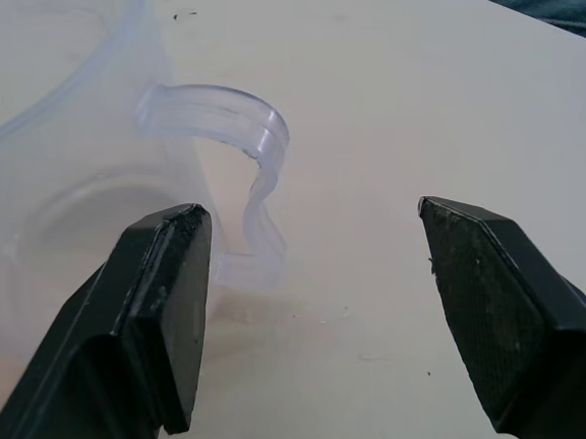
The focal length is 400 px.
nearer of the spot at (521, 386) and the spot at (369, 395) - the spot at (521, 386)
depth to the spot at (303, 314) - 151 millimetres
camera depth of the spot at (467, 237) - 77 millimetres
lens-to-spot at (341, 299) distance - 153 millimetres
the spot at (477, 339)/the spot at (272, 347) closer to camera - the spot at (477, 339)
3D distance between the spot at (477, 339) and the spot at (467, 237) - 19 millimetres
3D distance between the spot at (272, 347) and the spot at (521, 386) - 95 millimetres
